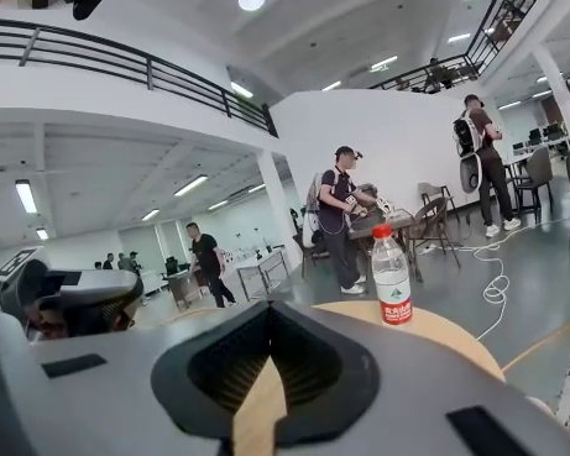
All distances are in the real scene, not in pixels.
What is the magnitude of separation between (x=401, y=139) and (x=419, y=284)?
8.431 feet

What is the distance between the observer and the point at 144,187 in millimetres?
3247

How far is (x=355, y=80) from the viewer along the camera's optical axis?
583.6cm

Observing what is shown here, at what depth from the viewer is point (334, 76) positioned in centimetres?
547.7

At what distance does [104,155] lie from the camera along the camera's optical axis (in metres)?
1.808

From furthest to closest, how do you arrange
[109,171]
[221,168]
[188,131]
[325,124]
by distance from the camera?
[221,168]
[325,124]
[109,171]
[188,131]

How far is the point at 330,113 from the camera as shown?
327.0cm

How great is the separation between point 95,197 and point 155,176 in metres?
1.434

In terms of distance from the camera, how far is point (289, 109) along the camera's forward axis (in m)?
3.650

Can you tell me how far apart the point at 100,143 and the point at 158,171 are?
49.97 inches

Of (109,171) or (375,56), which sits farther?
(375,56)

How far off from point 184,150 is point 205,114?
64.7 cm

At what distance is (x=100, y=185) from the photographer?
7.995 feet

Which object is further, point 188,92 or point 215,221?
point 215,221

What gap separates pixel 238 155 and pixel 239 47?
2.967 m

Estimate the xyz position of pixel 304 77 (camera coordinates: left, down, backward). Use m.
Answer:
(-0.768, -5.159, -5.304)

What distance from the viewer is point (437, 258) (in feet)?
5.623

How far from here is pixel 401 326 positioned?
29.8cm

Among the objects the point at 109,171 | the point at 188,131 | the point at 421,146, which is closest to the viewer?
the point at 188,131

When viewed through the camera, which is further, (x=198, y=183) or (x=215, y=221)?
(x=215, y=221)

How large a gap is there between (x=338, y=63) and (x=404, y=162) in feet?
15.609

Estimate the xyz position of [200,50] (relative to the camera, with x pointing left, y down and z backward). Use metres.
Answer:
(1.612, -3.505, -2.546)

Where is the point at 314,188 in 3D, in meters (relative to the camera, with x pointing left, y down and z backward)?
(-0.306, -0.401, -1.875)
